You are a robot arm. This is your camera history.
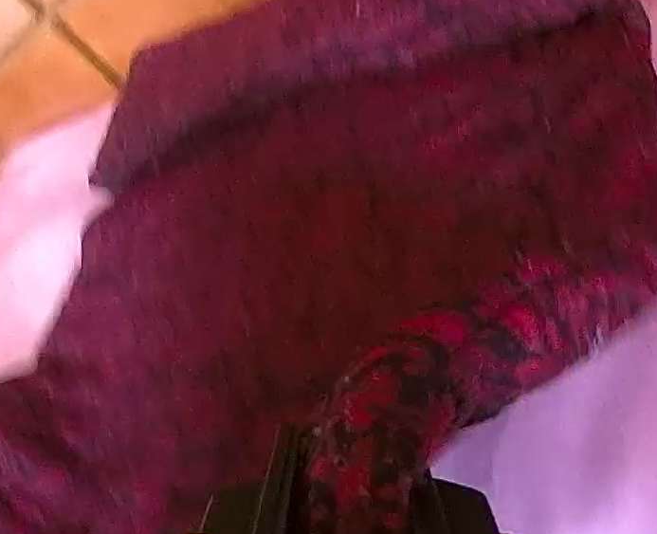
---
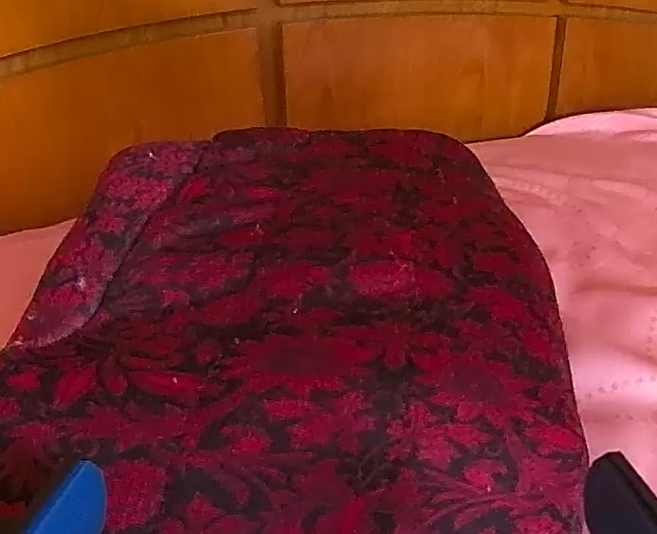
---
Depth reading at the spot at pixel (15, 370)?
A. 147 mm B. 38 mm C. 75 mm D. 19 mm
A
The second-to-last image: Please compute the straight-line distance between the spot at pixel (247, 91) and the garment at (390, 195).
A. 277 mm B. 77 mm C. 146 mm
C
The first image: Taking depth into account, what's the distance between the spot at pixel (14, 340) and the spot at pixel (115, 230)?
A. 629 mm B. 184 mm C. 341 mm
B
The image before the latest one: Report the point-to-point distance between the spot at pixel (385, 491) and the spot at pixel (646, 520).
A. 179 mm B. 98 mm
B
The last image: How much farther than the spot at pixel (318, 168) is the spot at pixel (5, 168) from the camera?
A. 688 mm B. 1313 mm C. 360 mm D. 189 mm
C
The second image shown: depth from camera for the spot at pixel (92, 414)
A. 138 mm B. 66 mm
A
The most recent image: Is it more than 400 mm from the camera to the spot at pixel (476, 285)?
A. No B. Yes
A
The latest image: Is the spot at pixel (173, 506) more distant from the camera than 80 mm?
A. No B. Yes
B
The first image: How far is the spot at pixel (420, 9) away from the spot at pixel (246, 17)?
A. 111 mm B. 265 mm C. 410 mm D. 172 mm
D
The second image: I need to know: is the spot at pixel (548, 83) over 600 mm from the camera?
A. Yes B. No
A
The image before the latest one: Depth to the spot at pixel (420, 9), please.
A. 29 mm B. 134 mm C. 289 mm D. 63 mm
C
